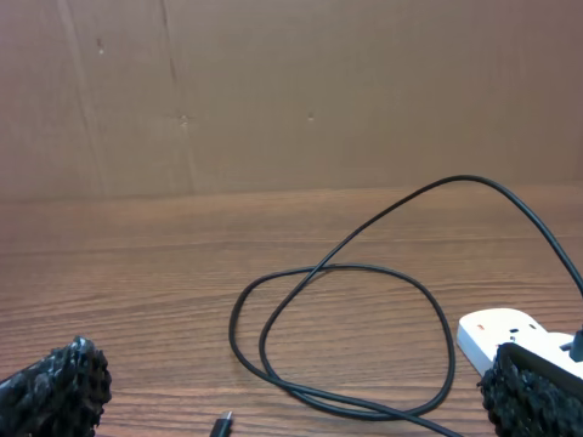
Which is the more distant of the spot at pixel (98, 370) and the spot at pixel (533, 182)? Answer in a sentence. The spot at pixel (533, 182) is the farther one.
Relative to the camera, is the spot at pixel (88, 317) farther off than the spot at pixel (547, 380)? yes
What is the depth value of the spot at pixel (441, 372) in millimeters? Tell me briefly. 312 mm from the camera.
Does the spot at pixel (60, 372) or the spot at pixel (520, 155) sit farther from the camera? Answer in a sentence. The spot at pixel (520, 155) lies farther out.
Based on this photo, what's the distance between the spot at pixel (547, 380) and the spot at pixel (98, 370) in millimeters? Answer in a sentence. My estimate is 95 mm.
